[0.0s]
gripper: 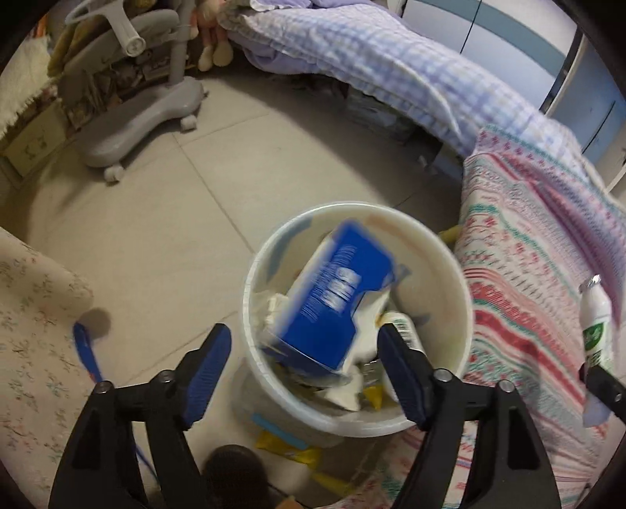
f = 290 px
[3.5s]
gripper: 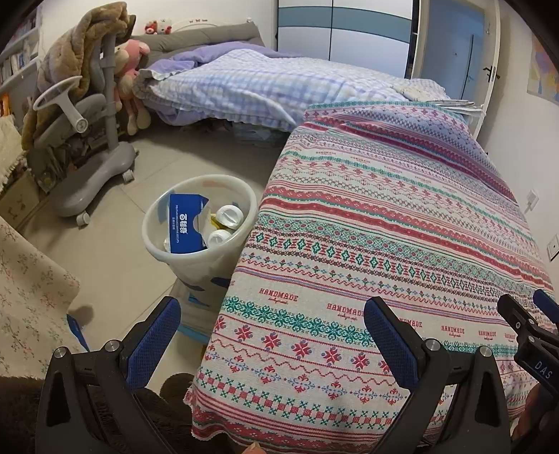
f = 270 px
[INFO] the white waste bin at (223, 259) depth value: 28.9cm
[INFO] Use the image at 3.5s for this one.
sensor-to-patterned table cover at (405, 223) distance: 29.3cm
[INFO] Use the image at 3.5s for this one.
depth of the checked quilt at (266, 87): 65.2cm
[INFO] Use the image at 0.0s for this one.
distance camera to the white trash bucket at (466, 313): 16.8cm
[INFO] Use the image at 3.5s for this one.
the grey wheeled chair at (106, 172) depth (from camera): 82.6cm
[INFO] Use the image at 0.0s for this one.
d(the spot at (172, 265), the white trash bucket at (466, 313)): 53.5cm
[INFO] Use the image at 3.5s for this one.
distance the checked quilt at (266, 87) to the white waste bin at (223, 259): 62.9cm
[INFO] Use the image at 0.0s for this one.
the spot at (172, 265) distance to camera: 48.7cm
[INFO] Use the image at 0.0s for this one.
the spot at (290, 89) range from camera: 91.3cm
